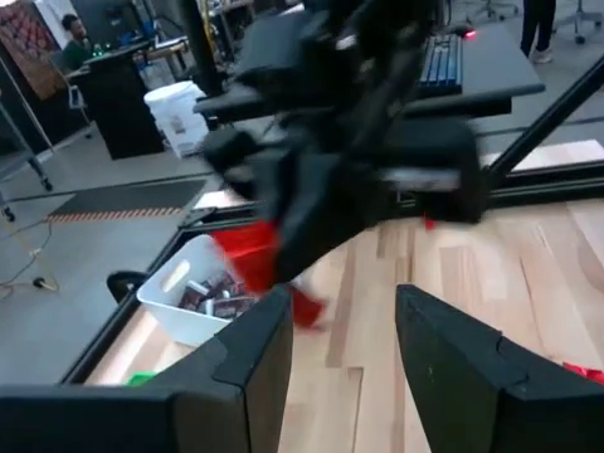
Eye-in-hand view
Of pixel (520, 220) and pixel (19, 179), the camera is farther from pixel (19, 179).
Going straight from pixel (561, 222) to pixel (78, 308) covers 2.37 m.
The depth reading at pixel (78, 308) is 2.24 m.
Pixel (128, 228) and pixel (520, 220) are 2.85 m apart.
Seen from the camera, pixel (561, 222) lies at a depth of 0.54 m.
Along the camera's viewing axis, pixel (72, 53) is 4.21 m out.
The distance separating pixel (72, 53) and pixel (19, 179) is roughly 1.52 m.
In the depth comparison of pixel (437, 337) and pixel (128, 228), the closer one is pixel (437, 337).
